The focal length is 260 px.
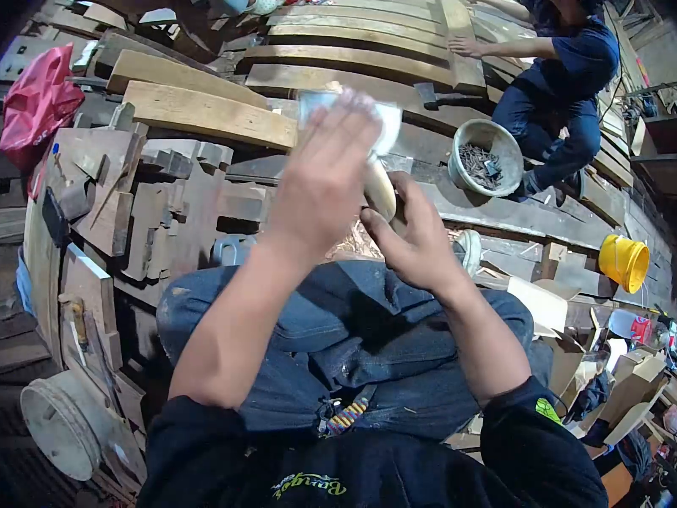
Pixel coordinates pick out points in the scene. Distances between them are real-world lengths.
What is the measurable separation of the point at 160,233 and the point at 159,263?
7.6 centimetres

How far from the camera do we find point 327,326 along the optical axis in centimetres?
38.2

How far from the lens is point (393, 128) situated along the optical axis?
0.691ft

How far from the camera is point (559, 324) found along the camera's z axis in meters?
0.479

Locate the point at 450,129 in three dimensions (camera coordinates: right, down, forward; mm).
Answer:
(429, -489, 865)

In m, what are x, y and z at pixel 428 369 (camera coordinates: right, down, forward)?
(0.144, 0.185, 0.371)

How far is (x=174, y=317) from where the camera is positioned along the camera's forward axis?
0.265m

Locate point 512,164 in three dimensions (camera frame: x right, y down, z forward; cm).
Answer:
(62.9, -33.4, 75.6)

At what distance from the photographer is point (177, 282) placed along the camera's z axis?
29.9cm

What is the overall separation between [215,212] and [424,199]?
717 millimetres

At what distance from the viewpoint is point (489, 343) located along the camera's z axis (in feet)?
0.798

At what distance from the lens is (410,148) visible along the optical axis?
947mm

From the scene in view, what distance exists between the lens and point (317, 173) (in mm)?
193

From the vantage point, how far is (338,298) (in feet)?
1.329

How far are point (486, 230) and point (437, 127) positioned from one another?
0.449 meters
